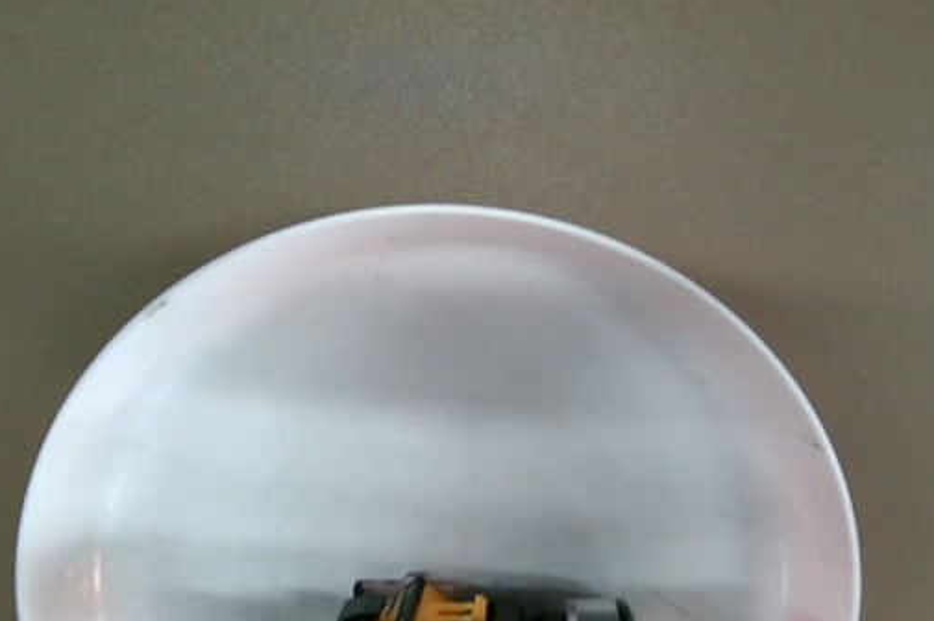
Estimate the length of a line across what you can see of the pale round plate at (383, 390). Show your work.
Real span ≈ 17.6 cm
Edge pixels: (23, 523), (853, 523)
Span in the image = 853 - 23 = 830 px
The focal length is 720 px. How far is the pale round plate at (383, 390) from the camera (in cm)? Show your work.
Distance from the camera = focal length · real span / span in the image = 720 · 17.6 / 830 = 15.3 cm
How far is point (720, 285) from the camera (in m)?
0.162
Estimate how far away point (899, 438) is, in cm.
17.2
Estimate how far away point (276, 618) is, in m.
0.177
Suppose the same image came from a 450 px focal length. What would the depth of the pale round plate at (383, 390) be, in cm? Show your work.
Distance from the camera = focal length · real span / span in the image = 450 · 17.6 / 830 = 9.5 cm
